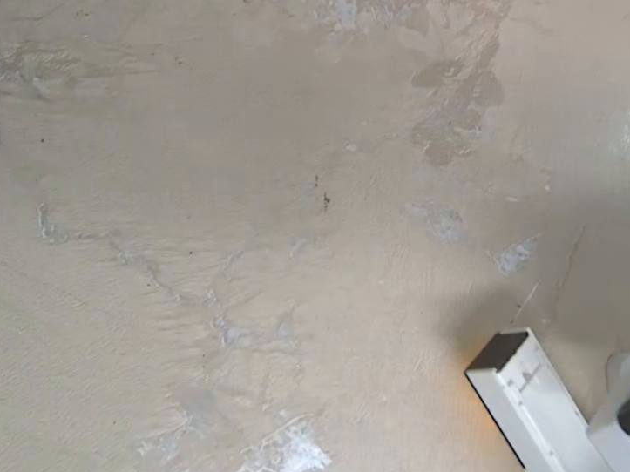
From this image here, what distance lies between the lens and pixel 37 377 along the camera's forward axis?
10.64 inches

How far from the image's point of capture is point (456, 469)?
0.898ft

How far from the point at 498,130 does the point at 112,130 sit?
18.5 centimetres

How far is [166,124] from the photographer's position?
28.5cm

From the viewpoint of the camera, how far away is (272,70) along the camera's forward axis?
0.954 feet

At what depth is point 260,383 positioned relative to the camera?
0.899 ft

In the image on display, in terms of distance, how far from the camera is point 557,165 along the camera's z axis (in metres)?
0.293

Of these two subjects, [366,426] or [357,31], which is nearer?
[366,426]

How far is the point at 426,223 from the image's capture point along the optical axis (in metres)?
0.286

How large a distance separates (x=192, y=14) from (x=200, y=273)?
0.381 feet

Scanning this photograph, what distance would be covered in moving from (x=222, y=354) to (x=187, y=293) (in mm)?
30

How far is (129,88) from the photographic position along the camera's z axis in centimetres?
28.6

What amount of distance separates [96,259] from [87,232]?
0.038 feet

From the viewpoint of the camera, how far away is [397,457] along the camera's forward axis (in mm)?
273

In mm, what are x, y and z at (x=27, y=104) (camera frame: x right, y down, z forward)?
(-125, -55, 283)

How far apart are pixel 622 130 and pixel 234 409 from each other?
24.0 cm

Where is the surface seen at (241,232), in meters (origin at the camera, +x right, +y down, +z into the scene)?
(-0.032, -0.002, 0.281)

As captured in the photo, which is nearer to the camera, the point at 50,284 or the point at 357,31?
the point at 50,284

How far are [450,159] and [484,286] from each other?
62mm

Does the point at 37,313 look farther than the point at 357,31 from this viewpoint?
No

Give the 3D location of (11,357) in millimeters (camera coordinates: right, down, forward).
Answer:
(-124, 47, 271)
